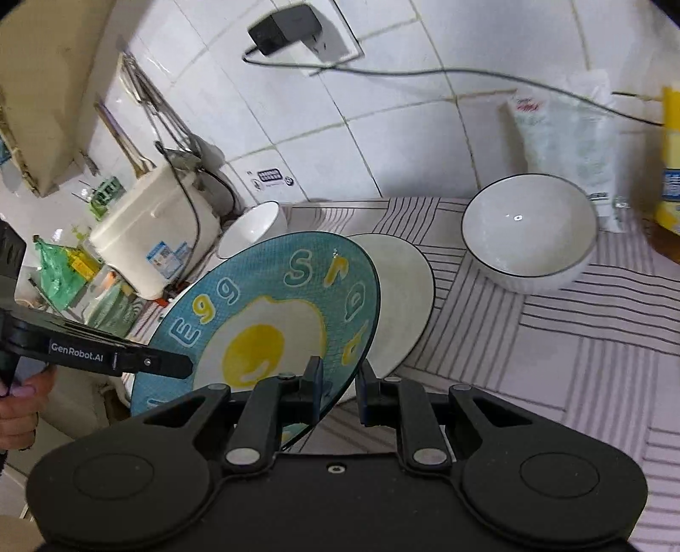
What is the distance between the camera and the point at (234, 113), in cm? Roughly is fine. 43cm
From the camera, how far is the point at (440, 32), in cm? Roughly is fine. 21cm
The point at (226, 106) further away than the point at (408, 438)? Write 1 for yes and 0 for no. 1
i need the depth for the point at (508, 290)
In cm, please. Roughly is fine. 24cm
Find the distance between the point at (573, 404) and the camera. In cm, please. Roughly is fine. 16cm
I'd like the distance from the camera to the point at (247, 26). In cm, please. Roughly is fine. 28cm
